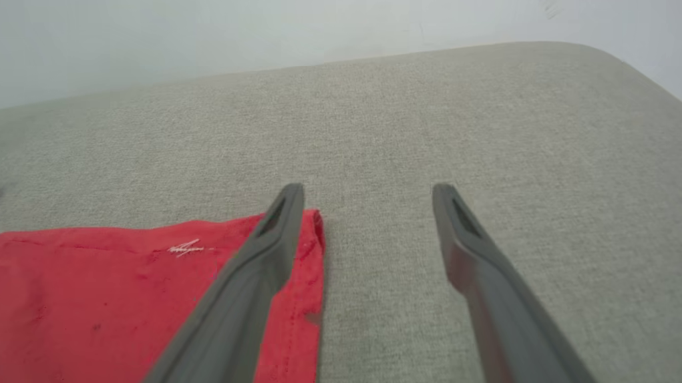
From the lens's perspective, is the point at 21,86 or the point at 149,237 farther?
the point at 21,86

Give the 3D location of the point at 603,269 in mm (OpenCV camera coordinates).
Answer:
(136, 41, 158)

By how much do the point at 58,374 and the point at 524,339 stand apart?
0.201 metres

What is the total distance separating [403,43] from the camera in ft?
1.697

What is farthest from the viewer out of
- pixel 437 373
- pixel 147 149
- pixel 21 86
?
pixel 21 86

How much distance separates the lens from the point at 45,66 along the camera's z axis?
54.1 cm

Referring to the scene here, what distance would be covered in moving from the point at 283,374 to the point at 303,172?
125 millimetres

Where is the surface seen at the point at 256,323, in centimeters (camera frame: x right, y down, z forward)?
(-1.8, 2.8, 7.2)

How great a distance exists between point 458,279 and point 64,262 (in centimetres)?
22.4

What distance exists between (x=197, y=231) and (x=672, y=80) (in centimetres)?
82.2

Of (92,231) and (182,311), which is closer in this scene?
(182,311)

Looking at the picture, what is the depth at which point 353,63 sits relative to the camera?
0.353 m

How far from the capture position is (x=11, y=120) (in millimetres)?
382

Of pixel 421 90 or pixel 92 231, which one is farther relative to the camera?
pixel 421 90

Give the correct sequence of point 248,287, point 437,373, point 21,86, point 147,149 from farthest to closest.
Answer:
point 21,86, point 147,149, point 437,373, point 248,287

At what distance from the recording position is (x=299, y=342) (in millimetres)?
152

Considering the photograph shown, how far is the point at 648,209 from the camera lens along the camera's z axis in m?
0.178

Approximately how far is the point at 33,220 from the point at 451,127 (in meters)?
0.307

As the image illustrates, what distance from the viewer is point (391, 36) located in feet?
1.673

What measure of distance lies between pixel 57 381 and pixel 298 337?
0.113 m

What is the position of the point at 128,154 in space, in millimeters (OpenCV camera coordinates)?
(-173, -31, 276)

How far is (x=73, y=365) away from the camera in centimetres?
16.0

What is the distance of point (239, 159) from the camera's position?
0.823 ft
